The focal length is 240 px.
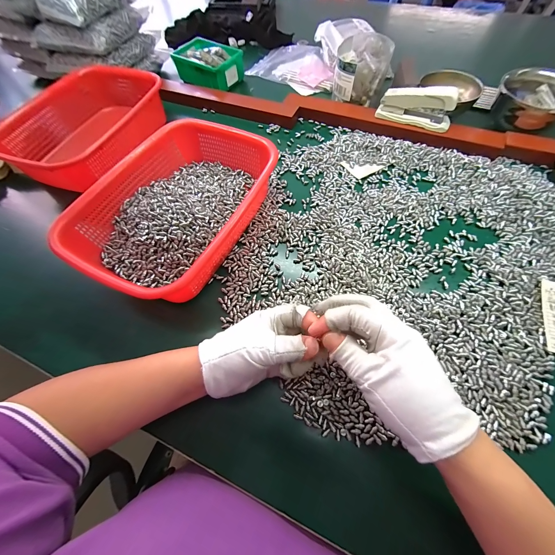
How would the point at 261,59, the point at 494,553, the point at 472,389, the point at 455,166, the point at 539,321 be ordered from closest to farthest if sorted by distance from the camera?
the point at 494,553, the point at 472,389, the point at 539,321, the point at 455,166, the point at 261,59

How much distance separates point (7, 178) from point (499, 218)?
33.17 inches

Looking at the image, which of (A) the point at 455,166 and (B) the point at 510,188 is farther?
(A) the point at 455,166

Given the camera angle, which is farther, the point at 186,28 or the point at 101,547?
the point at 186,28

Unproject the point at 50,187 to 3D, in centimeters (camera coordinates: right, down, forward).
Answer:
(-44.9, -17.7, 46.5)

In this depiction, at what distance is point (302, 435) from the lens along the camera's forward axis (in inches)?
11.31

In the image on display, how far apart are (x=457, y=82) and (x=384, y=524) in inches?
27.12

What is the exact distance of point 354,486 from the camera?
0.853 feet

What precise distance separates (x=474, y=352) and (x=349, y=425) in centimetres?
16.7

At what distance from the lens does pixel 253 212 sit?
361 mm

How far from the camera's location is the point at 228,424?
0.900ft

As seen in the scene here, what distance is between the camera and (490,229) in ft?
1.131

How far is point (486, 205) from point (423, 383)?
348 mm

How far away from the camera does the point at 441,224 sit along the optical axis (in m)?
0.353

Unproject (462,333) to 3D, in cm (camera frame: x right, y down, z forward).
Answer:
(21.9, 6.6, 27.9)

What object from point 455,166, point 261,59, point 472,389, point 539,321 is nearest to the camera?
point 472,389

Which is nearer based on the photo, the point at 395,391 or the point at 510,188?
the point at 395,391

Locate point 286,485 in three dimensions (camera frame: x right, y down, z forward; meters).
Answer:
(0.010, 0.238, 0.270)

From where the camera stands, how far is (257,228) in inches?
14.23

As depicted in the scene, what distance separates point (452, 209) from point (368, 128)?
0.229m

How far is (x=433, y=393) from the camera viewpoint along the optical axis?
0.513 feet

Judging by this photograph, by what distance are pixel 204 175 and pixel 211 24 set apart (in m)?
0.577

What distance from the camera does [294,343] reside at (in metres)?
0.204
